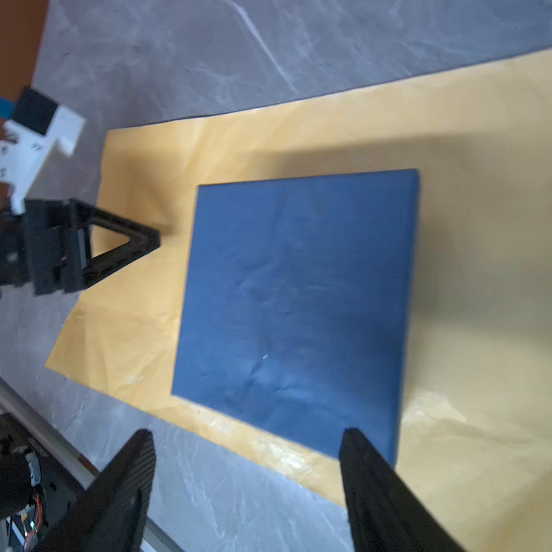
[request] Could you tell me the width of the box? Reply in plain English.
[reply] 13.2 centimeters, roughly.
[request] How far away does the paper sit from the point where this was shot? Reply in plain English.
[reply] About 17.6 centimeters from the camera.
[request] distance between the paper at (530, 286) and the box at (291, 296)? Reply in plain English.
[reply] 13.7 centimeters or so.
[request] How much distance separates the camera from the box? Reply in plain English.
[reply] It's 17.2 centimeters away.
